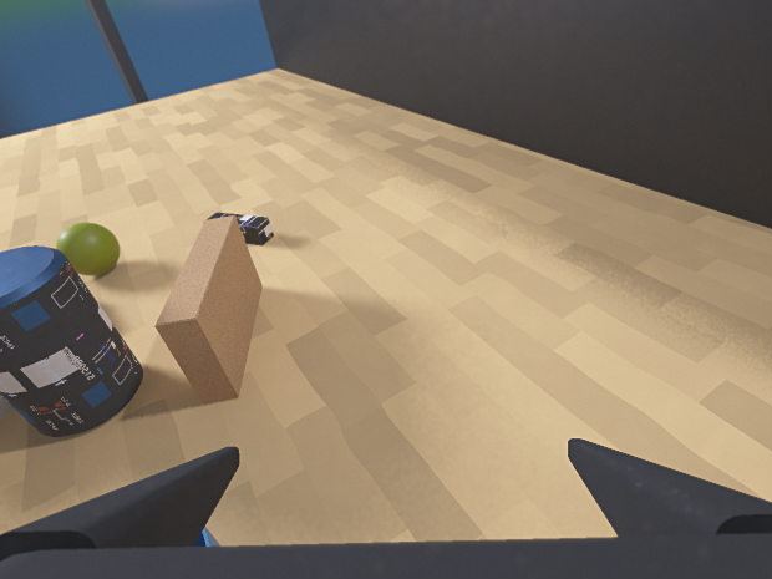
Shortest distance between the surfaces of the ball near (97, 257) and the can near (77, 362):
5 inches
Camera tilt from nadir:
53°
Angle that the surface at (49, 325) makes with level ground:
90°
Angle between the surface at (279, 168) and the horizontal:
0°
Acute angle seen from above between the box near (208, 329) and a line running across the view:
85°
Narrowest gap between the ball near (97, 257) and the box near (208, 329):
6 inches
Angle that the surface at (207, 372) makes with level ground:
90°
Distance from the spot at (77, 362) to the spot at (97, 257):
8 inches
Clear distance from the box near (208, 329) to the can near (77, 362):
2 inches
